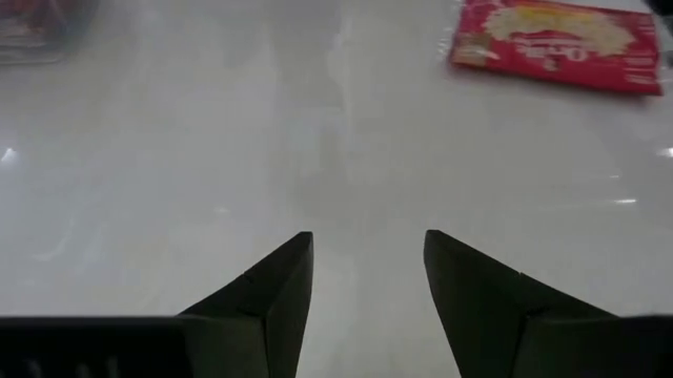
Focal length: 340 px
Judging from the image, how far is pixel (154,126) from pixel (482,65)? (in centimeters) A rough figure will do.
27 centimeters
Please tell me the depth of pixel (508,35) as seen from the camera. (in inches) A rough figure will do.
11 inches
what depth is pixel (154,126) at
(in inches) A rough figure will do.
11 inches
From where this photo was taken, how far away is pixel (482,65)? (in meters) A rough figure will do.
0.28 meters
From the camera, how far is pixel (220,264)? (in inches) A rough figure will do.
8 inches
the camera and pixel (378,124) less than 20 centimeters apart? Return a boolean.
false
